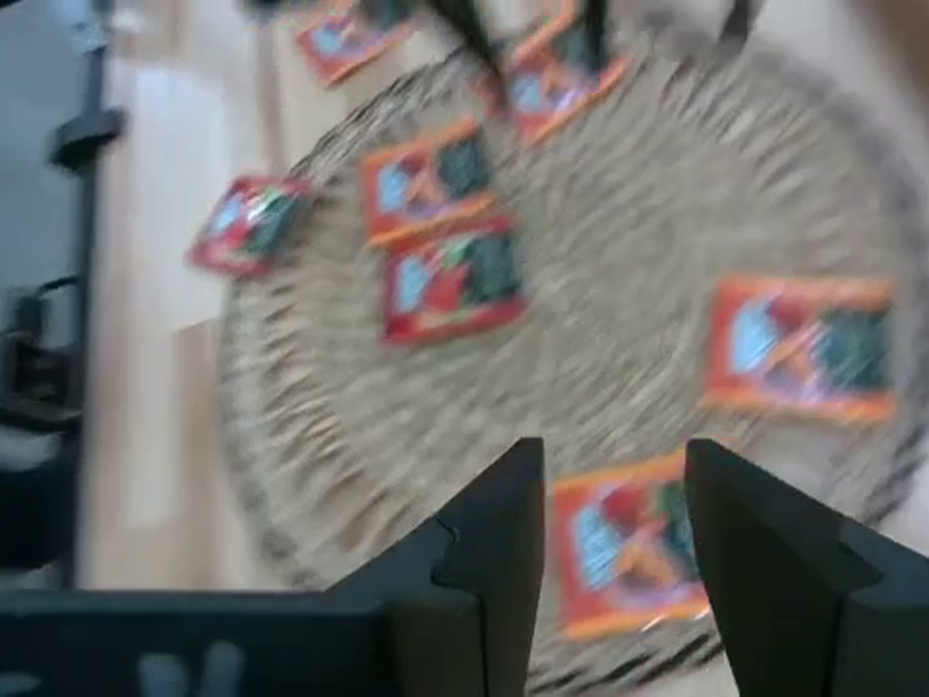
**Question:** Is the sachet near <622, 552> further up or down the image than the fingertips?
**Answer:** down

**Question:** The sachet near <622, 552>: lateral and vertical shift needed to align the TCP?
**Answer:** 1.6 centimetres right, 11.2 centimetres down

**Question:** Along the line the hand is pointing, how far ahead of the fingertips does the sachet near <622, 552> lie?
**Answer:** about 11.7 centimetres

